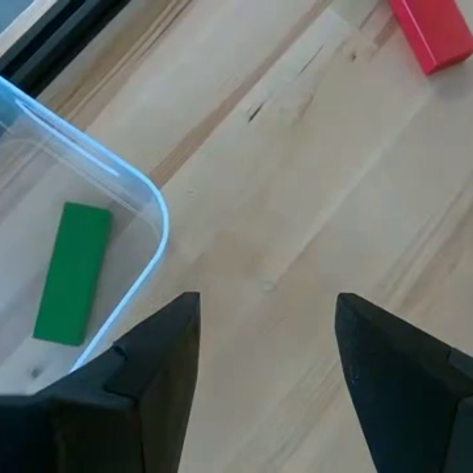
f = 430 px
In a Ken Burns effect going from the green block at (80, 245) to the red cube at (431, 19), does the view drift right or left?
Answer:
right
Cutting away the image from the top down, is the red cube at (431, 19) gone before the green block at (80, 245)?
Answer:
yes
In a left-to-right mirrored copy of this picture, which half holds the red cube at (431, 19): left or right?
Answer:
left
